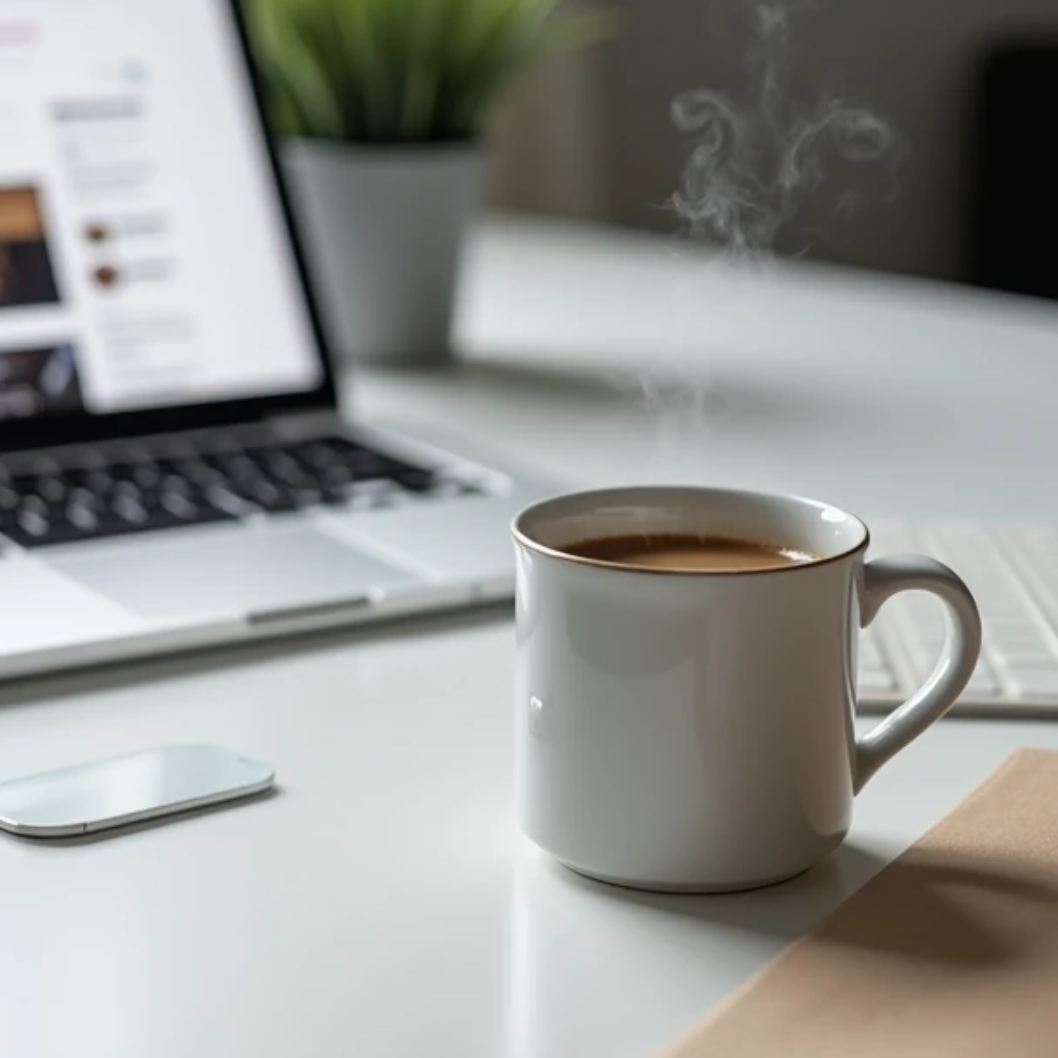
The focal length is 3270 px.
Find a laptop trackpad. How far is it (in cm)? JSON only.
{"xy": [228, 573], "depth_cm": 96.5}
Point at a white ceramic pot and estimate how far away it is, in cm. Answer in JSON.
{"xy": [385, 239], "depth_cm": 128.3}
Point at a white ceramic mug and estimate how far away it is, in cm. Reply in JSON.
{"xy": [709, 686], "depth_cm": 78.5}
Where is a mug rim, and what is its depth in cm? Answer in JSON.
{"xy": [683, 493], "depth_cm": 84.5}
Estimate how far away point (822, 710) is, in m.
0.795
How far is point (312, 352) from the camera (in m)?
1.143
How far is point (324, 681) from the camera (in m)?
0.917
